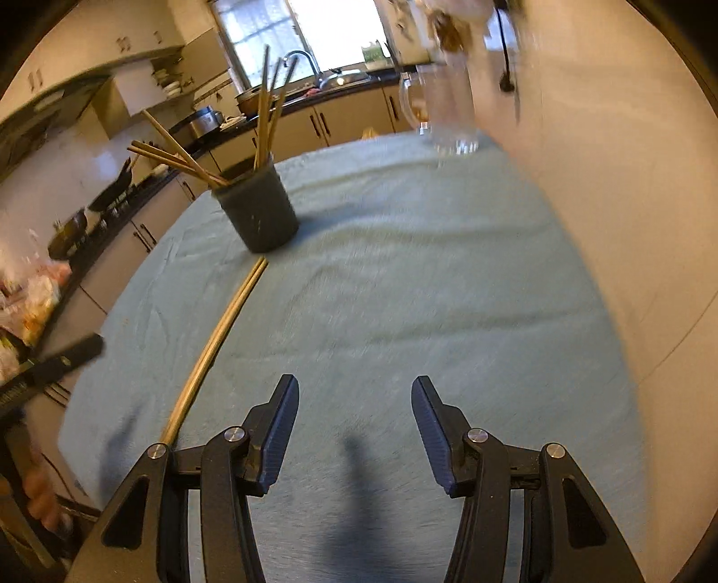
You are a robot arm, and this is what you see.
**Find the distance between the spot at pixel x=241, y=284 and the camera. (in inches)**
10.9 inches.

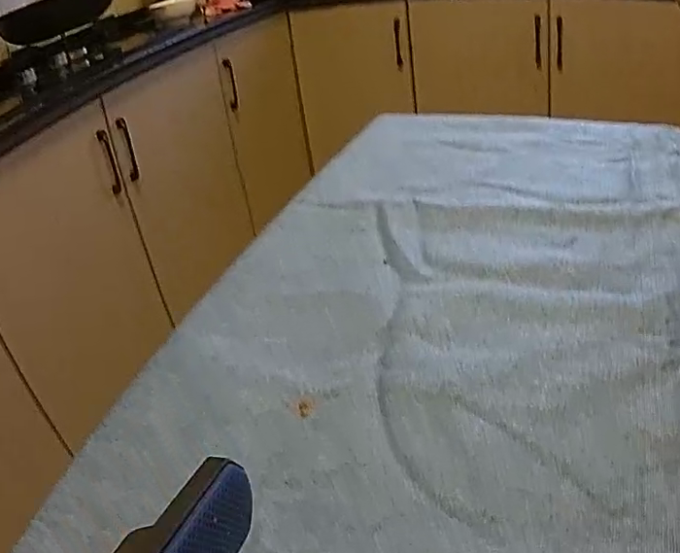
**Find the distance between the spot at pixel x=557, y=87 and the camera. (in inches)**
54.9 inches.

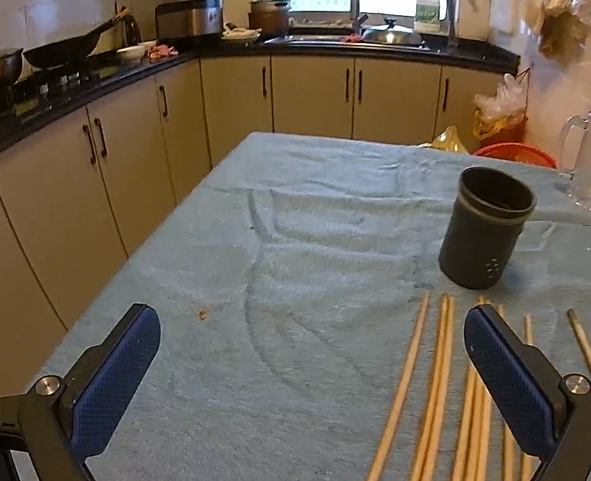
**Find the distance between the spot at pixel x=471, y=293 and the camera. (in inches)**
12.8 inches.

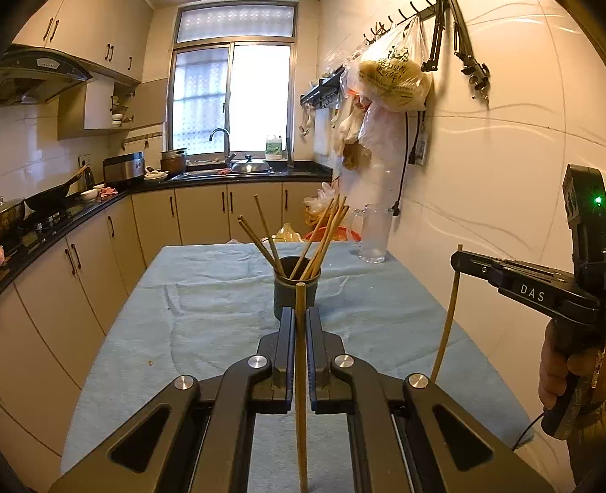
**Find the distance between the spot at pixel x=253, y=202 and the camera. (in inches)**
60.6 inches.

